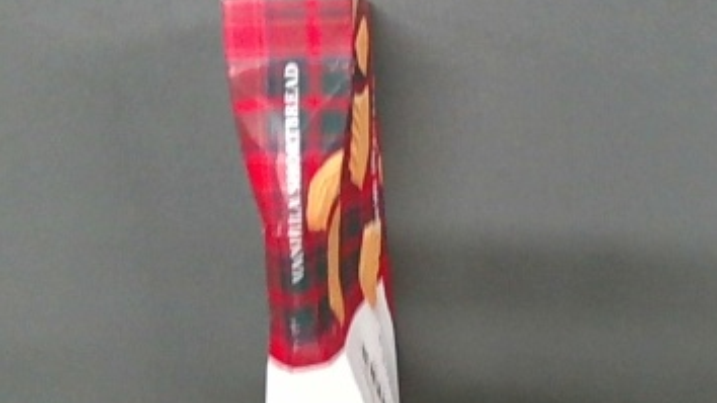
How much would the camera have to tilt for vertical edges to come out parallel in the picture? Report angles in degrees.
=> 80°
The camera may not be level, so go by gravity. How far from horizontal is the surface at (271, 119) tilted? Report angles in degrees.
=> 7°
